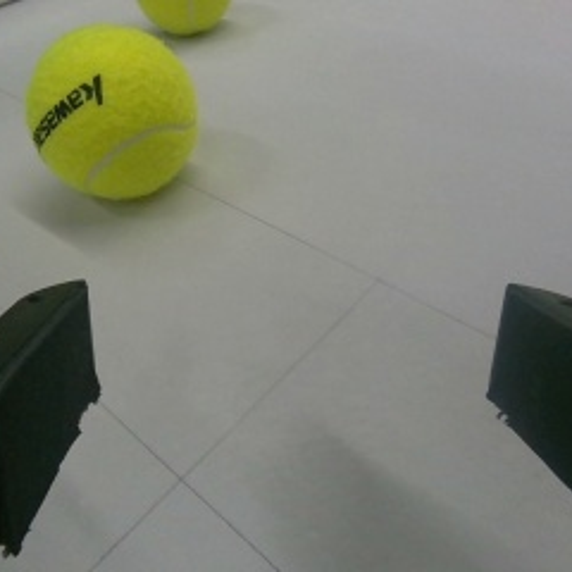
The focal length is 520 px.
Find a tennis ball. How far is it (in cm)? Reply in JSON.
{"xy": [110, 101], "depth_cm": 17.9}
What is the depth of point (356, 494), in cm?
12.8
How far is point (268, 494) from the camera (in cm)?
13.0
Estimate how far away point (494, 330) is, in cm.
16.0
